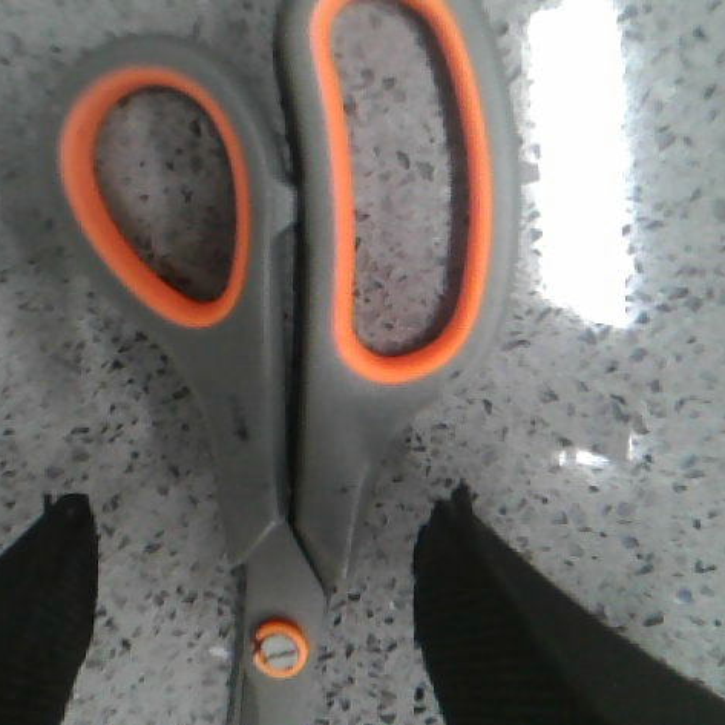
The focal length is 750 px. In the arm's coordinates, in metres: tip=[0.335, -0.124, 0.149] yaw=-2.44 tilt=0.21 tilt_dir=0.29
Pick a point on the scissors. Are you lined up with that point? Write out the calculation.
Scissors: pixel (296, 452)
Spot straight below the gripper: (276, 497)
Offset right in the picture ≈ 0.002 m
Offset up in the picture ≈ 0.009 m
Picture right, in the arm's axes = (cos(yaw), sin(yaw)) = (cos(-2.44), sin(-2.44)) = (-0.764, -0.645)
Picture up, in the arm's axes = (-sin(yaw), cos(yaw)) = (0.645, -0.764)
Move = offset right · picture right + offset up · picture up = 0.002 · (-0.764, -0.645) + 0.009 · (0.645, -0.764) = (0.004, -0.008) m
Goal = tip + move = (0.335, -0.124) + (0.004, -0.008) = (0.339, -0.132) m
Length of the move = √(0.004² + (-0.008)²) = 0.009 m
Lined up (within 0.02 m)? 0.009 < 0.02, so yes
